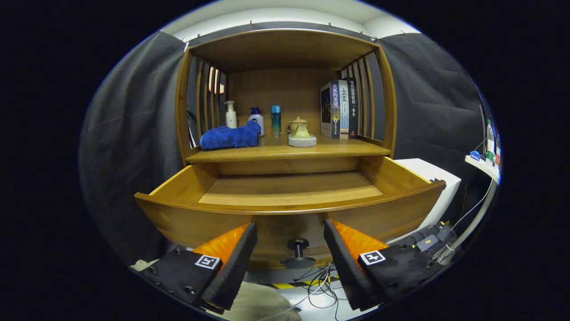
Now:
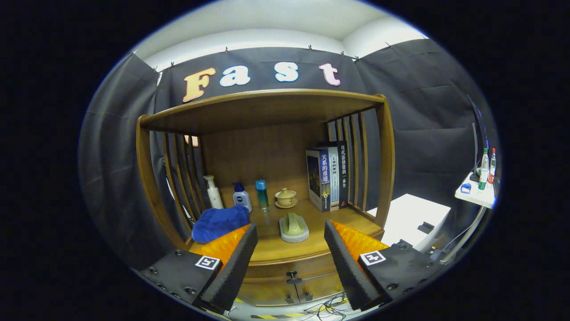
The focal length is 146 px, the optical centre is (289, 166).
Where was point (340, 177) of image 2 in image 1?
[350, 106]
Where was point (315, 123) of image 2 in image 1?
[330, 70]
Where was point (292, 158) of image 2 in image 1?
[308, 95]
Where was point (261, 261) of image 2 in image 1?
[263, 154]
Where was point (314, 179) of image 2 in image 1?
[326, 110]
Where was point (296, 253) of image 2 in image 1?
[300, 152]
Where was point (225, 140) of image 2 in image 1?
[249, 77]
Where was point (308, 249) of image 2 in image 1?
[313, 151]
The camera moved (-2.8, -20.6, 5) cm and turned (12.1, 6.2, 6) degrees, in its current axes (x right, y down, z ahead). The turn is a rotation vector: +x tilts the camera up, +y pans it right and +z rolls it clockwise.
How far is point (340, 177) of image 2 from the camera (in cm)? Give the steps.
In image 1: (350, 106)
Lens distortion: too large to triangulate
Depth by eye ≈ 47.1 cm
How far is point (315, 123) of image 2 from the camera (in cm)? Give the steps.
In image 1: (330, 70)
Lens distortion: too large to triangulate
Depth by eye ≈ 60.6 cm
